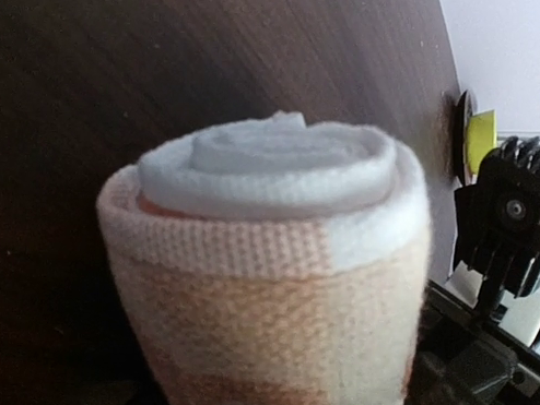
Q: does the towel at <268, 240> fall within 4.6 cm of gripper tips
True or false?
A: False.
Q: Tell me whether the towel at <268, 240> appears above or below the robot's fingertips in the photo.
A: Above.
